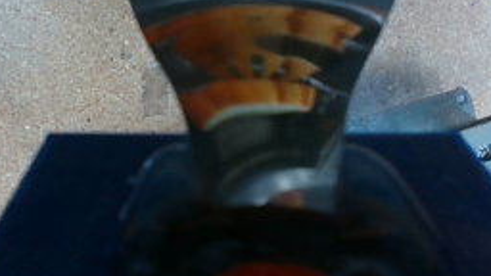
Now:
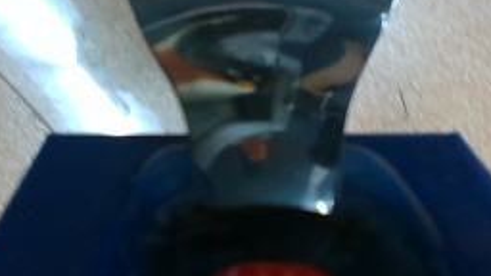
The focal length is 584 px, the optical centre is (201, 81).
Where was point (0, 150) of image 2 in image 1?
out of view
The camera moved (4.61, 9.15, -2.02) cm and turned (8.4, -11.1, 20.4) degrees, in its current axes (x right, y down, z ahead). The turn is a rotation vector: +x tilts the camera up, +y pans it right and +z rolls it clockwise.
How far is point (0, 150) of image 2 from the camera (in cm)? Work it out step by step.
Match in image 1: out of view, so can't triangulate
Depth ≈ 29.0 cm
